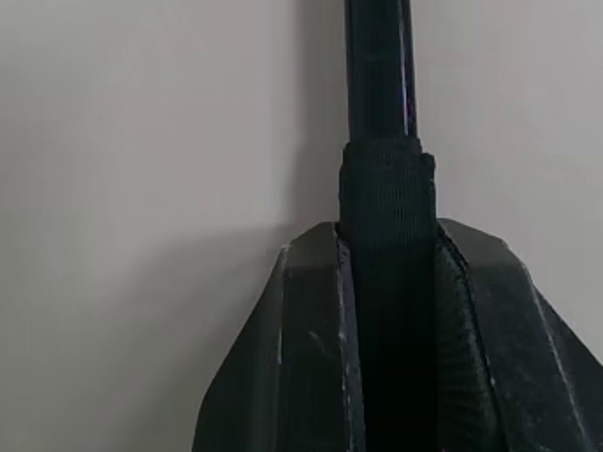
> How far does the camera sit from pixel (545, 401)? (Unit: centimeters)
The camera is 6.3 centimeters from pixel (545, 401).
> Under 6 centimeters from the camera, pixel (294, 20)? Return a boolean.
false
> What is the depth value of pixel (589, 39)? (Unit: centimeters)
Close to 9.7 centimeters.
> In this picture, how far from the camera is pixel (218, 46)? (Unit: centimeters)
I'd say 9.7 centimeters.
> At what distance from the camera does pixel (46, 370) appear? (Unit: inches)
About 3.7 inches from the camera.
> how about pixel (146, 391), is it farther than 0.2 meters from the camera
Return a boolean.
false
